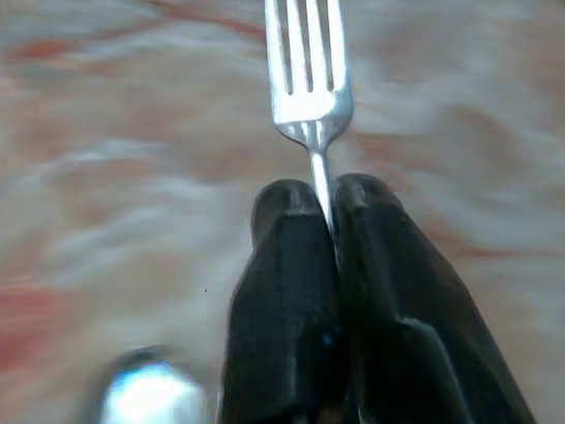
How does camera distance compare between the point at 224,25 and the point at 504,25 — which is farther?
the point at 224,25

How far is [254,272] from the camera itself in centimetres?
7.0

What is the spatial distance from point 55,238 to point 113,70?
17.1 cm

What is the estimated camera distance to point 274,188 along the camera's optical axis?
0.097 m

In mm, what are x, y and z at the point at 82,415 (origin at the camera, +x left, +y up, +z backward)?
(64, -65, -132)

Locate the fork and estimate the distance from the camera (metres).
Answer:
(313, 107), 0.114 metres

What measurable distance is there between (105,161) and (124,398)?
5.95 inches

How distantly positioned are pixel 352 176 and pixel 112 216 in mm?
140

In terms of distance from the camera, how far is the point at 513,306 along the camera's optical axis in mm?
148

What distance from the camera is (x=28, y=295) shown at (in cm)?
16.8

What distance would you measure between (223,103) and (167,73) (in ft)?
0.221

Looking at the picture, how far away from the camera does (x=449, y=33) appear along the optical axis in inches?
11.69

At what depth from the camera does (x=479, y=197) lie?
185mm

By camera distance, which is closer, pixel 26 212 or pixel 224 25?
pixel 26 212

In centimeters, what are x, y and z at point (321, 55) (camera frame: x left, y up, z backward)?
(-1.1, 4.5, -12.1)

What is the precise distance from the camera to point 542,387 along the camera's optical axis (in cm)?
12.8

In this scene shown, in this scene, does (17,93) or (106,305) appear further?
(17,93)

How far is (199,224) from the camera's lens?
0.188 metres
